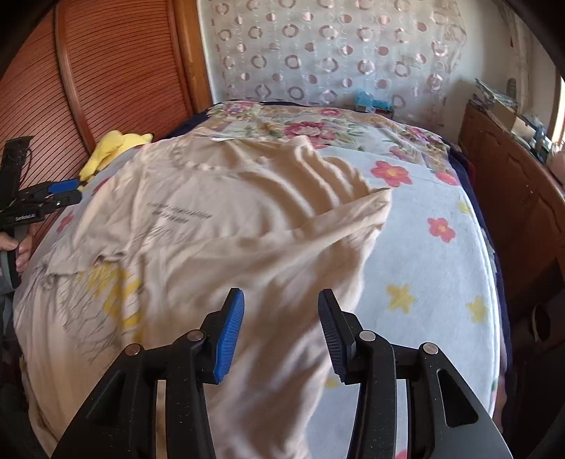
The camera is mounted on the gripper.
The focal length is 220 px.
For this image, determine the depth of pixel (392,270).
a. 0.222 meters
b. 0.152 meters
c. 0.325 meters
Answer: b.
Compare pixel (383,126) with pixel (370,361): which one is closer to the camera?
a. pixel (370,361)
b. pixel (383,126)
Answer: a.
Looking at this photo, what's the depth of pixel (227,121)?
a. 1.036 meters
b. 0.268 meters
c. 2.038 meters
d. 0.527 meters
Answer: a.
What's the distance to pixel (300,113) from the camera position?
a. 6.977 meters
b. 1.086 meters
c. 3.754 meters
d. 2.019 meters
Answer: b.
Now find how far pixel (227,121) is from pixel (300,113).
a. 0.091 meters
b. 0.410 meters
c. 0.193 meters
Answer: b.
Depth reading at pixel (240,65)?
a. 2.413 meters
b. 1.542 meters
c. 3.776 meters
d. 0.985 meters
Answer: b.
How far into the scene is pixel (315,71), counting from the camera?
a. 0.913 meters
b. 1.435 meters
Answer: b.
